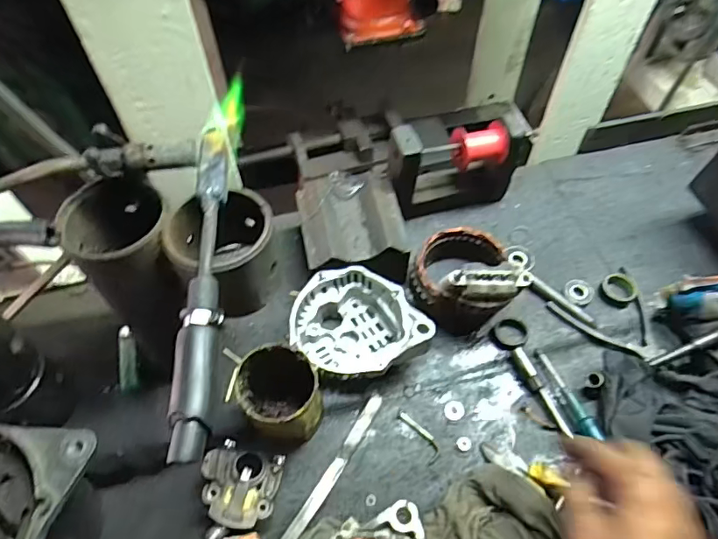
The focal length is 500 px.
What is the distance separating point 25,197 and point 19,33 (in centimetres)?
135.4

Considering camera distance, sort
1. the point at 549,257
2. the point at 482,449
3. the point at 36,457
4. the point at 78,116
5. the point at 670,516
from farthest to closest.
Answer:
the point at 78,116 → the point at 549,257 → the point at 482,449 → the point at 36,457 → the point at 670,516

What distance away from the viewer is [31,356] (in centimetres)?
47.6

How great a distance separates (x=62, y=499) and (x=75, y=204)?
0.23 m

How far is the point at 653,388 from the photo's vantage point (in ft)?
1.83

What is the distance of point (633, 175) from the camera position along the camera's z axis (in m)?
0.76

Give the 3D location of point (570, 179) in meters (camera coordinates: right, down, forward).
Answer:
(0.320, -0.136, 0.757)

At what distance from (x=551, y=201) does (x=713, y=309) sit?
256 mm

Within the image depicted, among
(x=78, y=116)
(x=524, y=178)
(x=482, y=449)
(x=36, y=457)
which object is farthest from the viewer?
(x=78, y=116)

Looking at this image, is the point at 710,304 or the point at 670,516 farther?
the point at 710,304

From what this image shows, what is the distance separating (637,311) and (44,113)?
1822mm

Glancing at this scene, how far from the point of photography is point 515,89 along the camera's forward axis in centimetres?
119.1

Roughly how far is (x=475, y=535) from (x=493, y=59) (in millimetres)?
1001

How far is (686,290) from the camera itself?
0.57 m

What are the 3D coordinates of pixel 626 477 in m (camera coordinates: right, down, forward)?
(0.191, 0.148, 0.357)

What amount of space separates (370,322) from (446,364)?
10.3cm

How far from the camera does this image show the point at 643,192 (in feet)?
2.44

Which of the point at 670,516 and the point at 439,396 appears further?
the point at 439,396

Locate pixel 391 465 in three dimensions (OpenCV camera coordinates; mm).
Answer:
(35, 207, 530)

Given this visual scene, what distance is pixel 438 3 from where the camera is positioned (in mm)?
998

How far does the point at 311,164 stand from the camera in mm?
942

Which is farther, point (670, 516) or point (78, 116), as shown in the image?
point (78, 116)

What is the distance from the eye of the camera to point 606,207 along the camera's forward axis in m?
0.73
